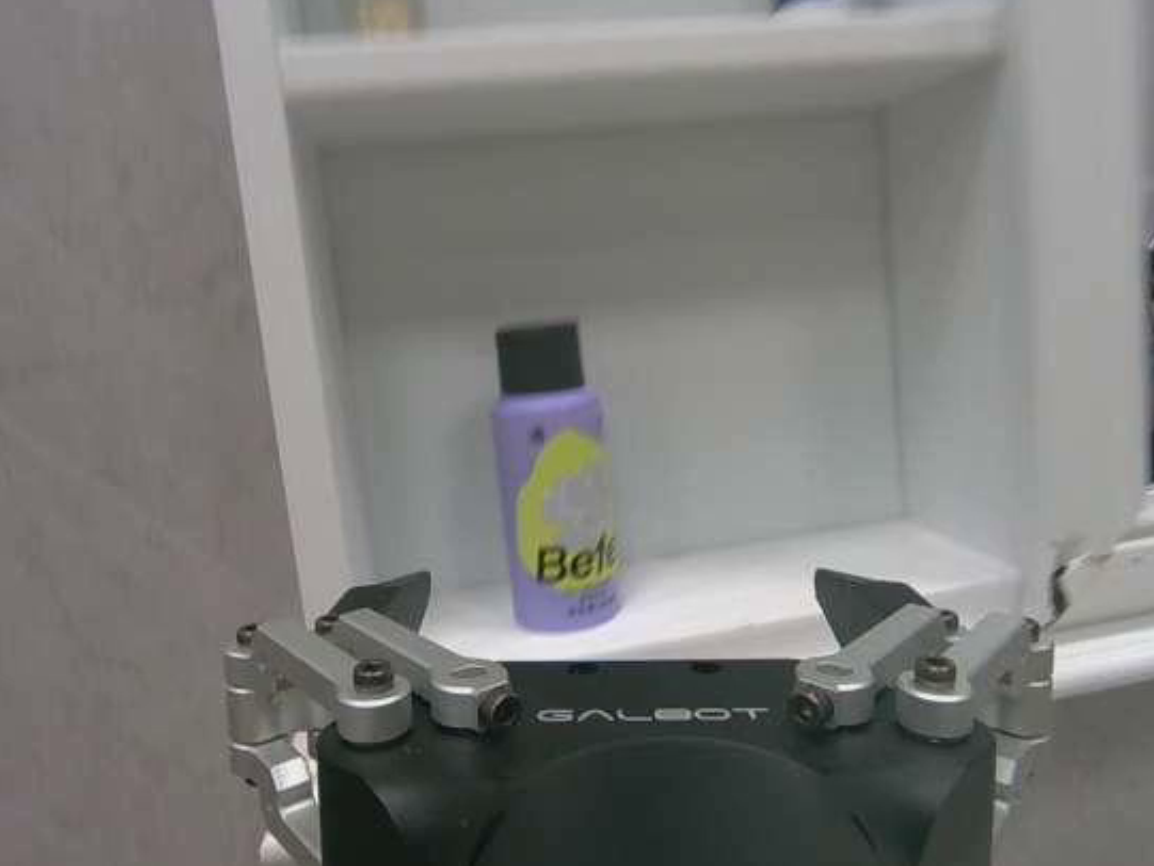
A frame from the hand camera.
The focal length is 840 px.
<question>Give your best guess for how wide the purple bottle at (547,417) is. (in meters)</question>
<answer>Approximately 0.045 m.</answer>
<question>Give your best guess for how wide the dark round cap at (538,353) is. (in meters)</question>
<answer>Approximately 0.031 m.</answer>
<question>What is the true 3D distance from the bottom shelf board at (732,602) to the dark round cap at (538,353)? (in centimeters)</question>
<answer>Approximately 13.3 cm.</answer>
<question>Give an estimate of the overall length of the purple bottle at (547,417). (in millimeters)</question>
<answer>Approximately 121 mm.</answer>
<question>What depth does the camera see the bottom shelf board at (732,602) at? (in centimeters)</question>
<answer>Approximately 35.2 cm.</answer>
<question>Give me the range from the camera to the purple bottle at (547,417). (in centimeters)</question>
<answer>Approximately 33.0 cm.</answer>
